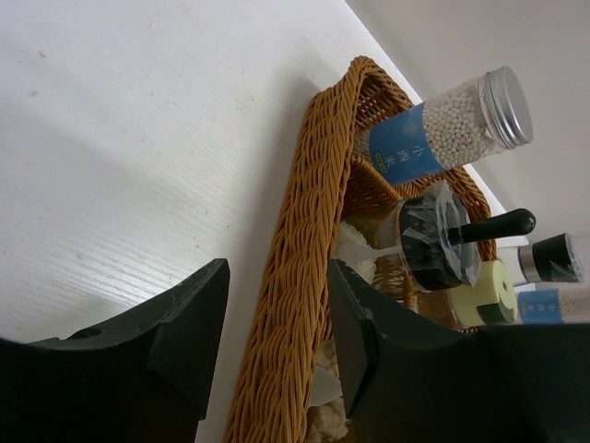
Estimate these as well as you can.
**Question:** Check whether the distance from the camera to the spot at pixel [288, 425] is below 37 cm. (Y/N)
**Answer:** Y

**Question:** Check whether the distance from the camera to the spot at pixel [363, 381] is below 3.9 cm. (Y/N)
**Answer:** N

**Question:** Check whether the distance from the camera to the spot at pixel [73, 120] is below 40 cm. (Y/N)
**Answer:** Y

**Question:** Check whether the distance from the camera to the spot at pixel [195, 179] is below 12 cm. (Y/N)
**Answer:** N

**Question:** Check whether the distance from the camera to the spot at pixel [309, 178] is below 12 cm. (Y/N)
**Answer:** N

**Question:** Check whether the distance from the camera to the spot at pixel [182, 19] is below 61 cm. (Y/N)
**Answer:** Y

